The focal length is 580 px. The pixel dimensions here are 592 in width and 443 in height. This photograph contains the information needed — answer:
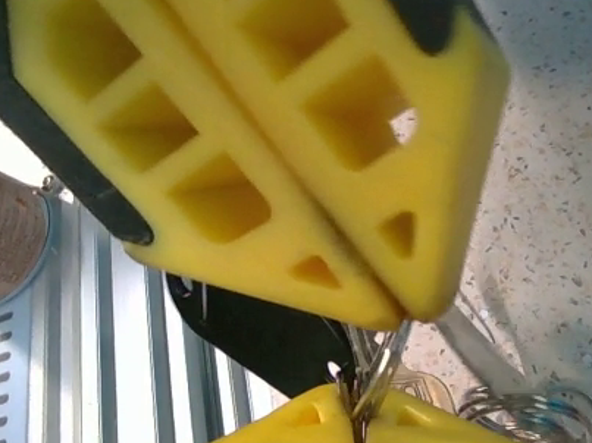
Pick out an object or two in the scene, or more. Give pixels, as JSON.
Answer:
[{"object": "keyring", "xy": [529, 414]}]

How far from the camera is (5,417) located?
301 millimetres

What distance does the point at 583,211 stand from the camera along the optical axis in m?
0.223

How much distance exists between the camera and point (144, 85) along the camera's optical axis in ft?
0.220

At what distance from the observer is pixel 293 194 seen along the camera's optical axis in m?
0.069

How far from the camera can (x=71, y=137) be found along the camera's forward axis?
0.236ft

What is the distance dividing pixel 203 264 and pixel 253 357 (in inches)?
1.62

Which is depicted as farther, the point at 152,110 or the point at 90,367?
the point at 90,367

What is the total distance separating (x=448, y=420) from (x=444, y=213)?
0.031 metres

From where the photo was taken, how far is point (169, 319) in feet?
0.935

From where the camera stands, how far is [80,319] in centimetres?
30.5

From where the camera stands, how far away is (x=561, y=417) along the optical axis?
0.658 feet

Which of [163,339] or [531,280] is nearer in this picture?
[531,280]

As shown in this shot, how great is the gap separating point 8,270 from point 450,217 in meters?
0.295

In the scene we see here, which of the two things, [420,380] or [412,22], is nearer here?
[412,22]

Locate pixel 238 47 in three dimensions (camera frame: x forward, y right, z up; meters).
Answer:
(0.062, -0.006, 0.019)

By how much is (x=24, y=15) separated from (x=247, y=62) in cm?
2.6

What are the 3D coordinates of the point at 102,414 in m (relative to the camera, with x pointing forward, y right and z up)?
(0.280, -0.090, -0.090)
